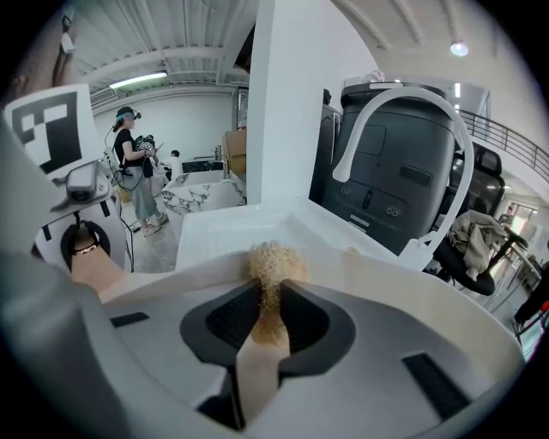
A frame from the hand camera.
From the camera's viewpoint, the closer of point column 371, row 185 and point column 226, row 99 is point column 371, row 185.
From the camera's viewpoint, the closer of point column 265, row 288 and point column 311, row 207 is point column 265, row 288.
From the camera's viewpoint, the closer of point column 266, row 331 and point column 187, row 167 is point column 266, row 331.
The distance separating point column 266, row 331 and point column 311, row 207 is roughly 44.5 cm.
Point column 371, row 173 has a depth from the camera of 45.1 cm.
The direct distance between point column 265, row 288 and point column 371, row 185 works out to 58.4 cm.
